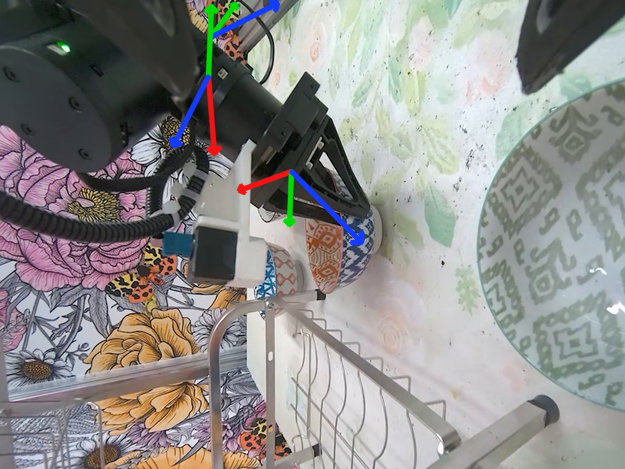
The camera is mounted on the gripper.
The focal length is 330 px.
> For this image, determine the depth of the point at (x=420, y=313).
approx. 28.7 centimetres
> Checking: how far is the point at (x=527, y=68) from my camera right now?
approx. 8.6 centimetres
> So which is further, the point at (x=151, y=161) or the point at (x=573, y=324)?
the point at (x=151, y=161)
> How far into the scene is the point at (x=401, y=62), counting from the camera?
approx. 31.0 centimetres
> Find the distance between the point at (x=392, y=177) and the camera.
approx. 32.3 centimetres
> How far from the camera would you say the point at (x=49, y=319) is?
approx. 76.7 centimetres
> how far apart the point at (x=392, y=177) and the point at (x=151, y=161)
approx. 65.8 centimetres
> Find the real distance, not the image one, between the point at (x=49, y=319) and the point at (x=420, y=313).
approx. 81.4 centimetres
